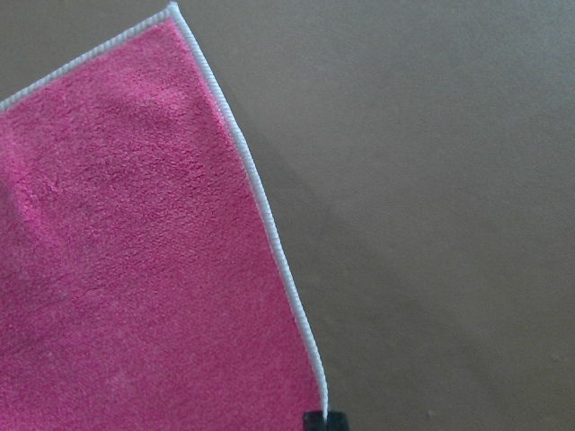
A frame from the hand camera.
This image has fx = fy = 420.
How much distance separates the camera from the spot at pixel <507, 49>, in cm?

approx. 21.3 cm

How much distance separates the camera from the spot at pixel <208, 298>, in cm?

approx. 22.0 cm

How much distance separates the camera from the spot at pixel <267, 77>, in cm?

approx. 22.7 cm

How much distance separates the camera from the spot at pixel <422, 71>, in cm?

approx. 21.8 cm

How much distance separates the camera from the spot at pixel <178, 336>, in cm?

approx. 22.0 cm

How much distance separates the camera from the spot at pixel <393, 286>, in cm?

approx. 21.1 cm

